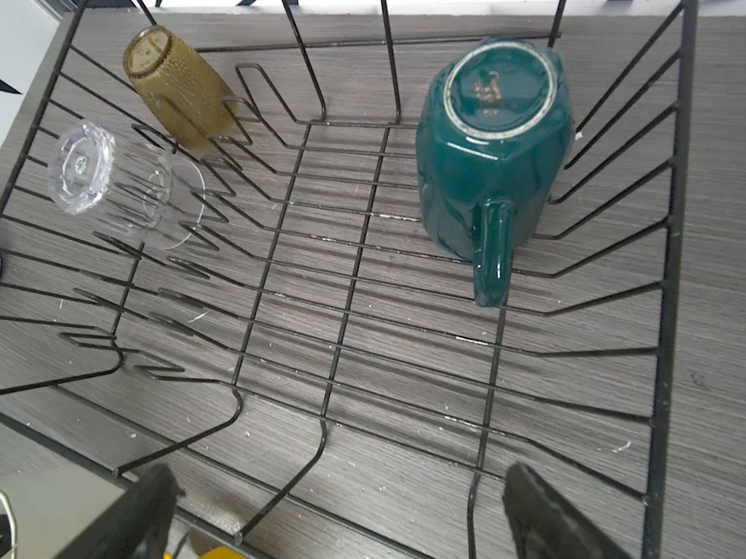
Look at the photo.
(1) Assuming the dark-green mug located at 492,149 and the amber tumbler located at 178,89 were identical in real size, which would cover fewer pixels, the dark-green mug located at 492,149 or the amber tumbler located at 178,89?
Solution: the amber tumbler
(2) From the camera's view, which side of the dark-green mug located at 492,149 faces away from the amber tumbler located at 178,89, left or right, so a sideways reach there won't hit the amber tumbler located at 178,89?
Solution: right
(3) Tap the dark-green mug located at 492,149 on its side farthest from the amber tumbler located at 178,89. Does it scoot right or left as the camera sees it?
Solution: left
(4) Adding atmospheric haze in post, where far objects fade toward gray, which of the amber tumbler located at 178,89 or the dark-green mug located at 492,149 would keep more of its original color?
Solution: the dark-green mug
